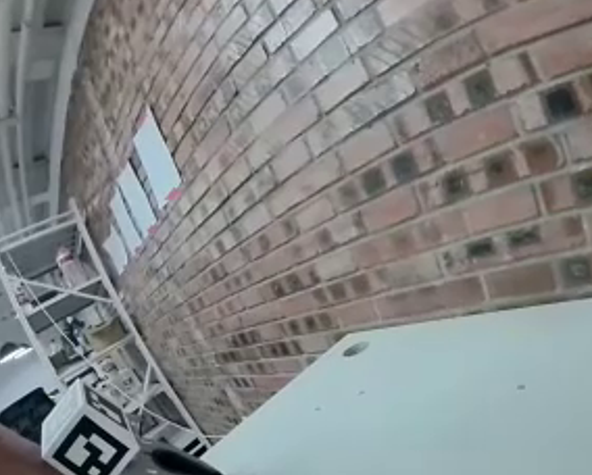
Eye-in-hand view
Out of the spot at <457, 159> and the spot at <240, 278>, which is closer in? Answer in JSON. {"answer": "spot at <457, 159>"}
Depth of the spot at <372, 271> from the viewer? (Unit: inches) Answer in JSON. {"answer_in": 25.2}
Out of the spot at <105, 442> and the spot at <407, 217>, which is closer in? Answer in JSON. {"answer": "spot at <105, 442>"}
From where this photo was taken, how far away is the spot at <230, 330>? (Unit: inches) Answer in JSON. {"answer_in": 44.7}
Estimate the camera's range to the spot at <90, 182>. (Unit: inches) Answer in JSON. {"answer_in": 70.5}
